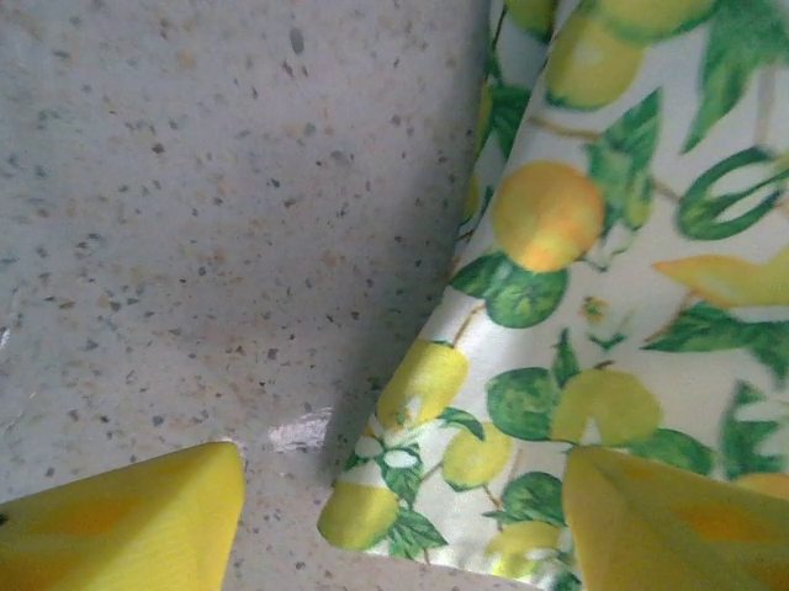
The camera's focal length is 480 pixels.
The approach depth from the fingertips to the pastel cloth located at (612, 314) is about 2.8 centimetres.
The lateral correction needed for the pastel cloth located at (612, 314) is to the right.
